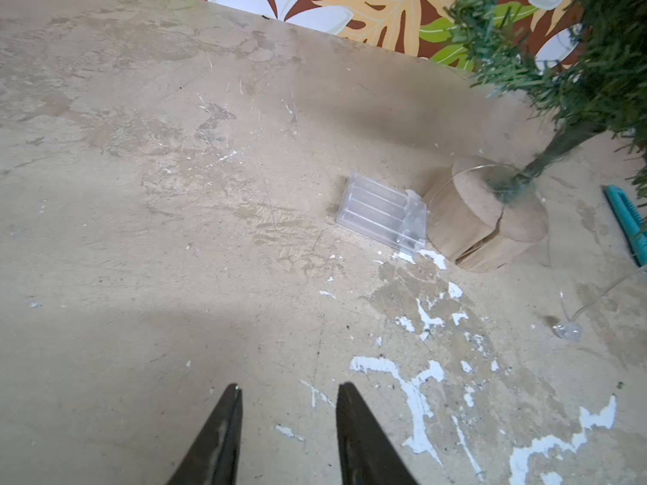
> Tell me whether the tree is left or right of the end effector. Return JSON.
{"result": "right"}
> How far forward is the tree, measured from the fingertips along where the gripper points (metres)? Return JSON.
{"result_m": 0.117}
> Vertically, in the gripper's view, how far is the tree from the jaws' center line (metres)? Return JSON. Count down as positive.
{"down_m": -0.084}
